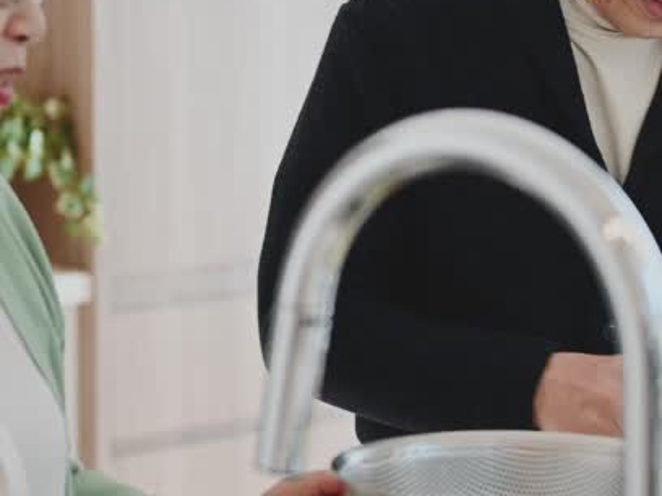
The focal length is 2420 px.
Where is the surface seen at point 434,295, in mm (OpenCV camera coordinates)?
(105, 49, 2466)

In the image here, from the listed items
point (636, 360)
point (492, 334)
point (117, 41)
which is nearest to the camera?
point (636, 360)

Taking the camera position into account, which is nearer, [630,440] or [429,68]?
[630,440]

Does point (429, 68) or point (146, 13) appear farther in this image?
point (146, 13)

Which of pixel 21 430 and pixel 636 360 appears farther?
pixel 21 430

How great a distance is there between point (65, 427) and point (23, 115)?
2.01 metres

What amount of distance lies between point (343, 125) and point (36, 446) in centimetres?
53

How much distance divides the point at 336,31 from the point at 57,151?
1713 mm

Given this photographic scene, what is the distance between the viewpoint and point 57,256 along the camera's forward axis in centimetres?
418

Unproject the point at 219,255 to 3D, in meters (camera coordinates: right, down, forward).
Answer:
(-0.19, 0.01, 4.30)

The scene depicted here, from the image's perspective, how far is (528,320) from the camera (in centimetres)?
243

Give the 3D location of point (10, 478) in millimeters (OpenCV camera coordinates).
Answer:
(-260, 188, 2015)

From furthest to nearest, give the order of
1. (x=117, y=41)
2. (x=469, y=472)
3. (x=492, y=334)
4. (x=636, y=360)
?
(x=117, y=41) → (x=492, y=334) → (x=469, y=472) → (x=636, y=360)

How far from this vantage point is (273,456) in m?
1.33

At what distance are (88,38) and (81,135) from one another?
0.17 metres

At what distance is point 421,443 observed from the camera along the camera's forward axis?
6.22 ft

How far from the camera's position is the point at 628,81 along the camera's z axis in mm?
2468

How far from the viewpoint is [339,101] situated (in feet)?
7.96

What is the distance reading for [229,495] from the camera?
438cm

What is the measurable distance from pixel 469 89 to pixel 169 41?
5.90 feet

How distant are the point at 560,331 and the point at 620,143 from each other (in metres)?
0.21

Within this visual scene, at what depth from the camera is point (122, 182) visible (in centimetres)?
415

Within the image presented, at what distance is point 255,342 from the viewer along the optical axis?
4384 mm
